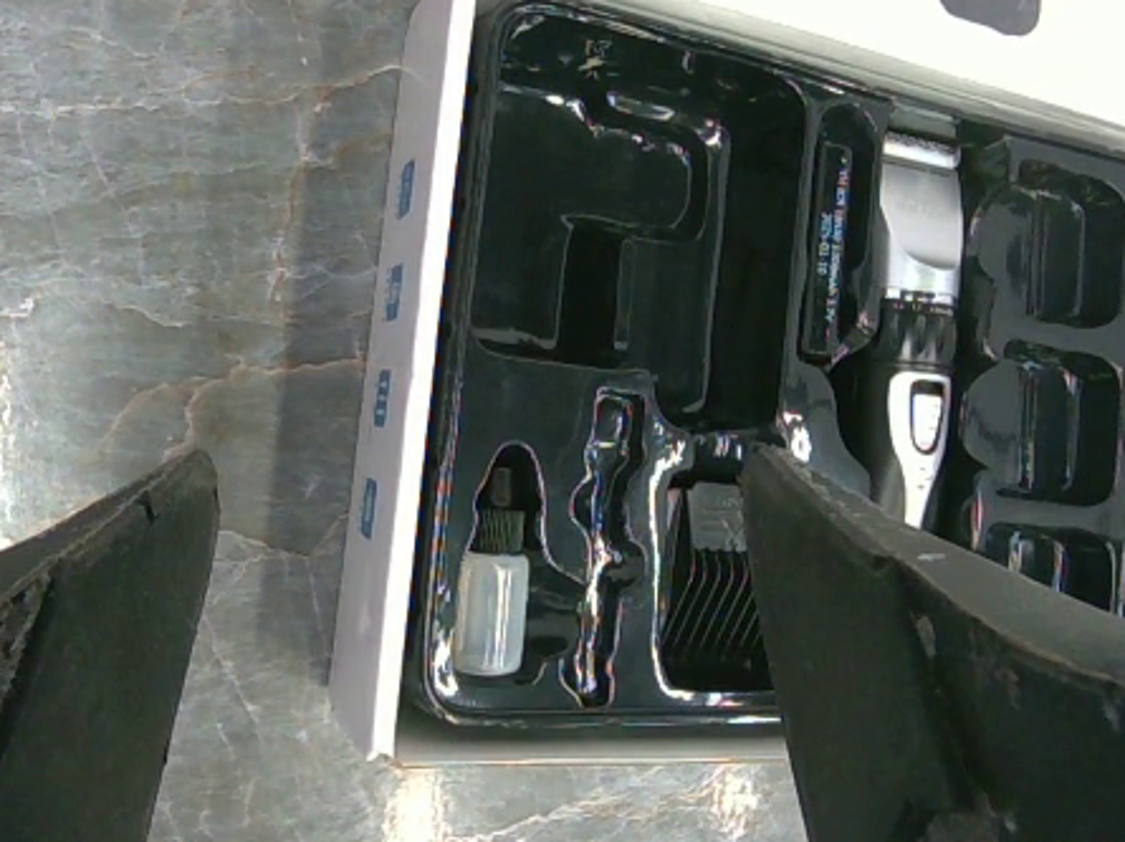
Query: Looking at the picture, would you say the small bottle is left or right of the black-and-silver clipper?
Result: left
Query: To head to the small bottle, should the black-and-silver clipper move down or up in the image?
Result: down
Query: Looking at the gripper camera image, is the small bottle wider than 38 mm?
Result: No.
